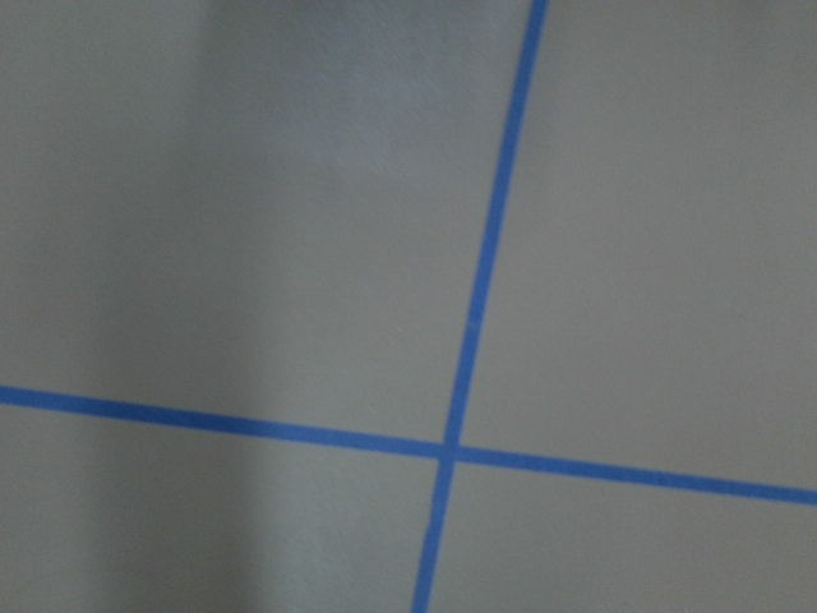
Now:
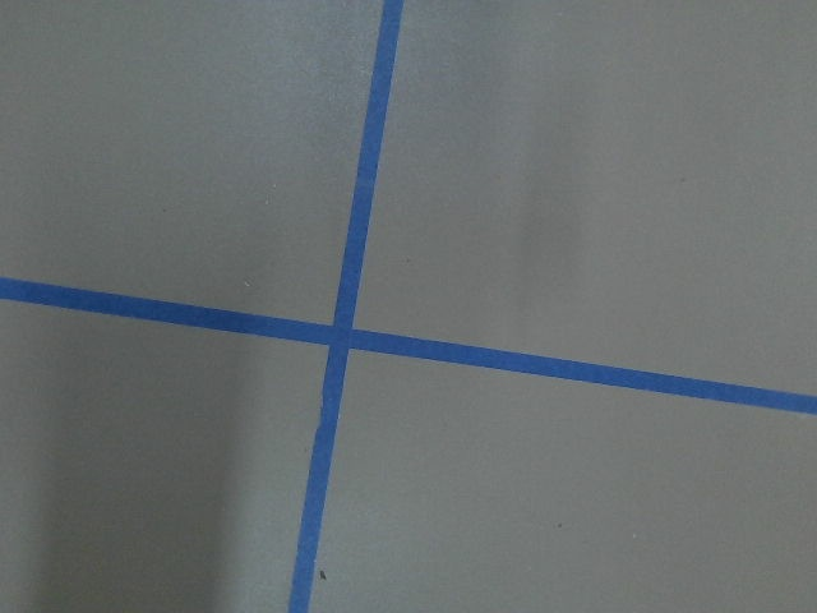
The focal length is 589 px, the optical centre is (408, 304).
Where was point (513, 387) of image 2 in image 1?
[585, 484]
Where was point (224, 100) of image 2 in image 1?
[341, 242]
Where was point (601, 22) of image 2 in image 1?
[668, 163]
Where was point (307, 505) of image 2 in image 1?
[410, 586]
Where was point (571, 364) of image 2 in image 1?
[635, 463]
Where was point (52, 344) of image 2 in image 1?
[198, 455]
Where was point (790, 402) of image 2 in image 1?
out of view
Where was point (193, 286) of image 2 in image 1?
[316, 404]
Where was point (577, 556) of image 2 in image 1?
out of view
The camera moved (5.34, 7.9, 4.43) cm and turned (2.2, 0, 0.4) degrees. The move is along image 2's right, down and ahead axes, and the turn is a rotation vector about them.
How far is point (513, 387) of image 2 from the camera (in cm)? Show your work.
Same point in image 1: (585, 484)
Lens distortion: small
Without the rotation = (585, 484) rotated by (-2.2, 0, -0.4) degrees = (589, 508)
Disparity in y = 508 − 387 = 121 px
Pixels from centre = 508 − 304 = 204 px
Depth = (focal length × move down − pixels from centre × move ahead) ÷ disparity = (589 × 7.9 − 204 × 4.43) ÷ 121 = (4653.1 − 903.72) ÷ 121 = 3749.38 ÷ 121 = 31.0 cm
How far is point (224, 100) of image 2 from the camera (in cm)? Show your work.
Same point in image 1: (341, 242)
Lens distortion: small
Without the rotation = (341, 242) rotated by (-2.2, 0, -0.4) degrees = (341, 265)
Disparity in y = 265 − 100 = 165 px
Pixels from centre = 265 − 304 = -39 px
Depth = (focal length × move down − pixels from centre × move ahead) ÷ disparity = (589 × 7.9 − (-39) × 4.43) ÷ 165 = (4653.1 − (-172.77)) ÷ 165 = 4825.87 ÷ 165 = 29.2 cm
